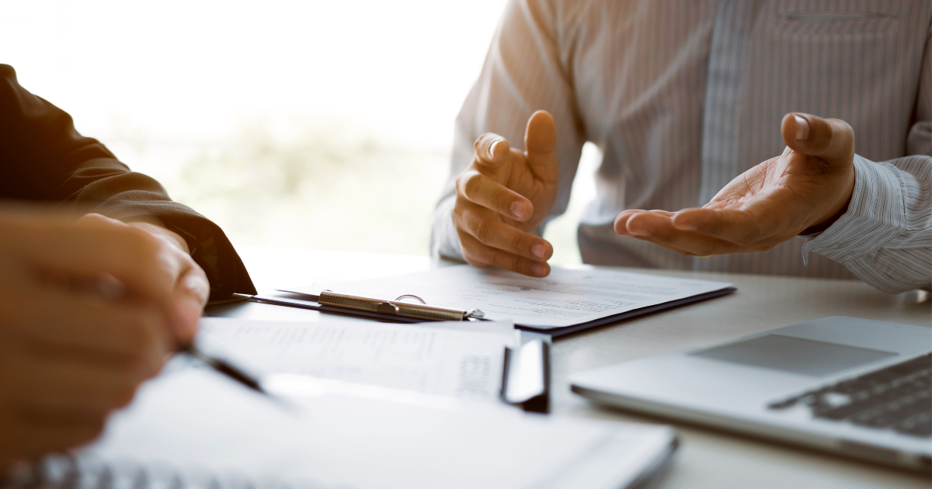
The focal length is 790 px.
Given the pen @ (x=191, y=350) and the shirt cuff @ (x=863, y=216), return the one closer to the camera.
Answer:
The pen.
dist the shirt cuff @ (x=863, y=216) to the pen @ (x=191, y=350)?
Answer:
20.9in.
